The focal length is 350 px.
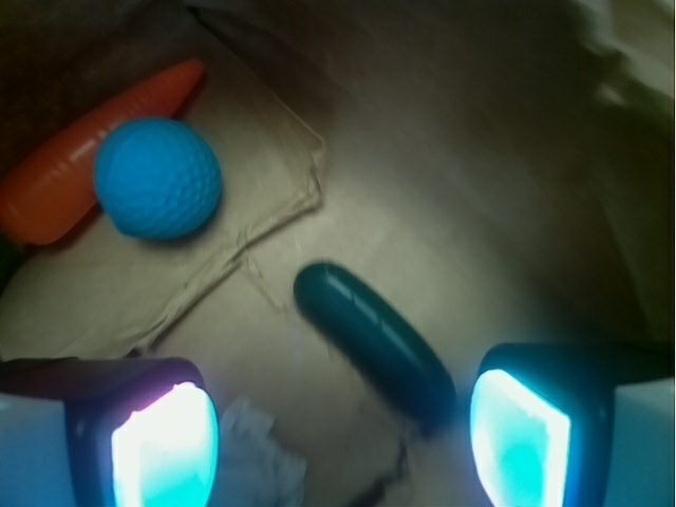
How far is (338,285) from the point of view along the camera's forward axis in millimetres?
125

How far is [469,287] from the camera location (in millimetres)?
138

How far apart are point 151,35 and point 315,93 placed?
0.07 m

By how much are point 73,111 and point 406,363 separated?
16.4cm

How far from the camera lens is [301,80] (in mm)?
140

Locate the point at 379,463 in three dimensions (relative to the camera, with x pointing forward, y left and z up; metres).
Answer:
(0.133, -0.023, -0.080)

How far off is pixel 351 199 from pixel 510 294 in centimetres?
7.3

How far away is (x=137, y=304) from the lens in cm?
13.9

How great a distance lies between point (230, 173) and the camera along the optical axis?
14.3 cm

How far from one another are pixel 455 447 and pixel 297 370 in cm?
6.9

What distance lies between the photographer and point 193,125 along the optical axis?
0.14 m

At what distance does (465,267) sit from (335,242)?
2.10 inches

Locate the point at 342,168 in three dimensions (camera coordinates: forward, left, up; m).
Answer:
(0.145, -0.009, 0.038)

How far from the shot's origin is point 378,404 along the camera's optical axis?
0.441 ft

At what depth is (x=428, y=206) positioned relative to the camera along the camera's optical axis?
0.468ft

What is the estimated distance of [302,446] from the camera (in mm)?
134

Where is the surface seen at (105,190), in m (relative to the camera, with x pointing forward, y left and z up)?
(0.106, 0.068, 0.021)

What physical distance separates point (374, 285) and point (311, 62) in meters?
0.09
